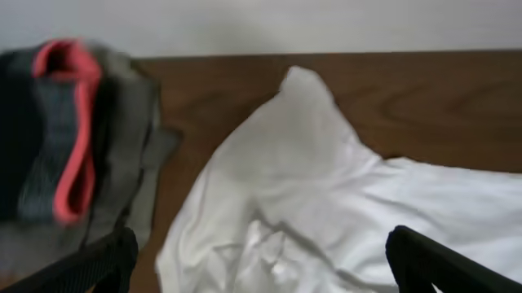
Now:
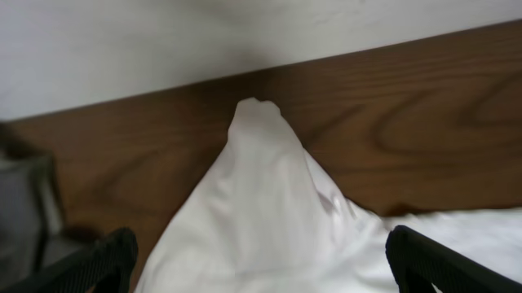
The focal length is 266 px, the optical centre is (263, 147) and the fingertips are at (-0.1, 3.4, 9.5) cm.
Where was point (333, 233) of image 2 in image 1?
[344, 158]
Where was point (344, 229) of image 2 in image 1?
[353, 158]
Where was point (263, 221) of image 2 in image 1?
[296, 144]
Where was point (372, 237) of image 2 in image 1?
[373, 168]
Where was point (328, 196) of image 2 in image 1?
[344, 136]
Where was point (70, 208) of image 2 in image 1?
[166, 116]
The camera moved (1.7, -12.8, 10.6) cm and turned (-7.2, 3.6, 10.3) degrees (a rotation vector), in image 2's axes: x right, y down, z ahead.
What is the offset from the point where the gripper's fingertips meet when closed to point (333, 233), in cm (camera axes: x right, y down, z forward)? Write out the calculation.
In image 1: (344, 158)
Lens distortion: small
Corrected for the turn = (344, 158) rotated by (7.2, -3.6, -10.3) degrees = (324, 112)
Shift in y = 112 - 233 = -121 px
Pixels from centre = 112 - 147 = -35 px
Depth = (focal length * move down - pixels from centre * move ahead) / shift = (266 * (-12.8) - (-35) * 10.6) / (-121) = (-3404.8 - (-371)) / (-121) = -3033.8 / (-121) = 25.1 cm
Right of the camera = (x - centre x) * depth / focal length = (333 - 263) * 25.1 / 266 = 6.6 cm
Down from the camera = (y - centre y) * depth / focal length = (233 - 147) * 25.1 / 266 = 8.1 cm
From the fingertips = (right, down, depth) - fingertips = (6.6, 8.1, 25.1) - (-0.1, 3.4, 9.5) = (6.7, 4.7, 15.6) cm
If I closed now, would that point be between the fingertips? no
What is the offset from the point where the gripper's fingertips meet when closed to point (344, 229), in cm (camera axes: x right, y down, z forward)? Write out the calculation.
In image 1: (353, 158)
Lens distortion: small
Corrected for the turn = (353, 158) rotated by (7.2, -3.6, -10.3) degrees = (333, 110)
Shift in y = 110 - 229 = -119 px
Pixels from centre = 110 - 147 = -37 px
Depth = (focal length * move down - pixels from centre * move ahead) / shift = (266 * (-12.8) - (-37) * 10.6) / (-119) = (-3404.8 - (-392.2)) / (-119) = -3012.6 / (-119) = 25.3 cm
Right of the camera = (x - centre x) * depth / focal length = (344 - 263) * 25.3 / 266 = 7.7 cm
Down from the camera = (y - centre y) * depth / focal length = (229 - 147) * 25.3 / 266 = 7.8 cm
From the fingertips = (right, down, depth) - fingertips = (7.7, 7.8, 25.3) - (-0.1, 3.4, 9.5) = (7.8, 4.4, 15.8) cm
If I closed now, would that point be between the fingertips? no
